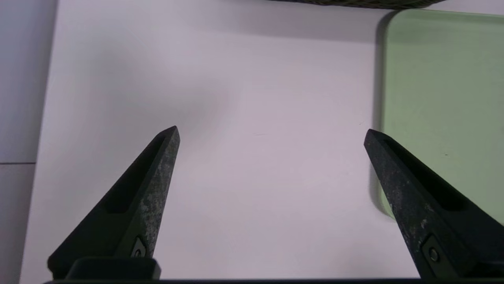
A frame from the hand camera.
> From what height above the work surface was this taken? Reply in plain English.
The camera is at 31.4 cm.
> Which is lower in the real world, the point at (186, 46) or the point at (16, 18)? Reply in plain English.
The point at (186, 46) is lower.
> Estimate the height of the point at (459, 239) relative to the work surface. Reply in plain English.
Its height is 24.8 cm.
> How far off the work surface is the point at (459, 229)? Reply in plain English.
Its height is 24.6 cm.
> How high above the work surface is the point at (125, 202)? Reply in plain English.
It's 23.2 cm up.
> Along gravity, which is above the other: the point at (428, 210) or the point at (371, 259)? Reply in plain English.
It's the point at (428, 210).
